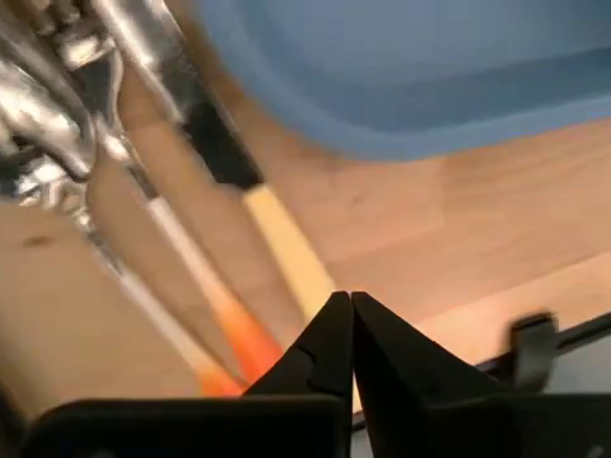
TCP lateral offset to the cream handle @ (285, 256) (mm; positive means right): -18
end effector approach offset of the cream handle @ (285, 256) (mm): 44
